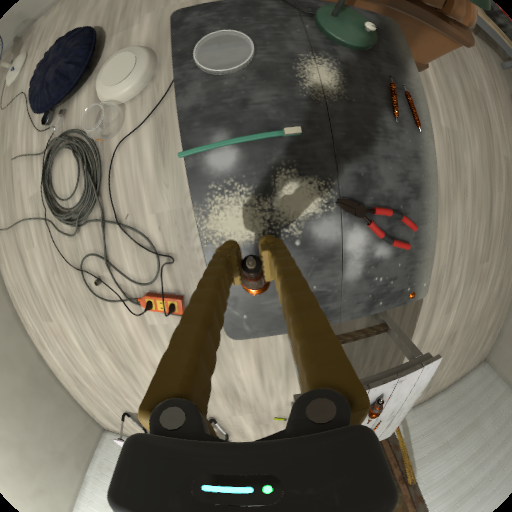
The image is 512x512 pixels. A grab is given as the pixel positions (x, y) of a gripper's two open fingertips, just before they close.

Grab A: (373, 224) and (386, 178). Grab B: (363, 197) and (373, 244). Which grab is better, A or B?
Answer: B

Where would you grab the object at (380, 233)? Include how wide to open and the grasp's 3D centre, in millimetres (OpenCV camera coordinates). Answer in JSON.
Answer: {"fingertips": [[371, 240], [385, 199]], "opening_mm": 77, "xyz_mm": [210, -61, 314]}

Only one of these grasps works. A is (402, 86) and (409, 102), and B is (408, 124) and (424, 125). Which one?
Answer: B

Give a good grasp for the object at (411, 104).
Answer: [[401, 107], [419, 110]]

